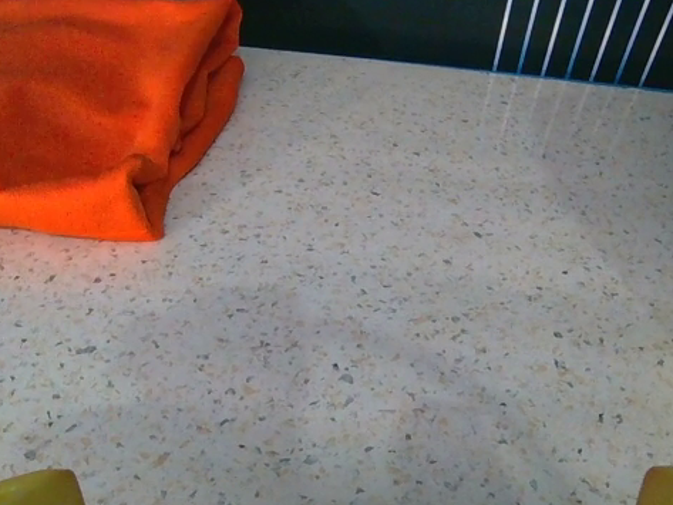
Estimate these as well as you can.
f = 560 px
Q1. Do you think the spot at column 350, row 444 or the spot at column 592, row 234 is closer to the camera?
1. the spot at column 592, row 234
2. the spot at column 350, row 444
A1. 2

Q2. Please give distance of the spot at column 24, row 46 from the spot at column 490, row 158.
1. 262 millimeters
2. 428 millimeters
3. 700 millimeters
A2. 1

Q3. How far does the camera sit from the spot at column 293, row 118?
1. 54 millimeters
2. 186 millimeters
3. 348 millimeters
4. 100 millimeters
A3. 3

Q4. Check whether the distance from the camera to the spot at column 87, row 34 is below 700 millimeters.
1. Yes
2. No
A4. 1

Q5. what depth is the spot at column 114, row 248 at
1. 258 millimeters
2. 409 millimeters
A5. 1

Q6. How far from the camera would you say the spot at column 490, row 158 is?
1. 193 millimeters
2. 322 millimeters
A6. 2

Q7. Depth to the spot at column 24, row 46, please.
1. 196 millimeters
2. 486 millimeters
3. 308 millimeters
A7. 3

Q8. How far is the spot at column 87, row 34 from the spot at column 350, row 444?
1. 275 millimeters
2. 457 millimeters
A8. 1

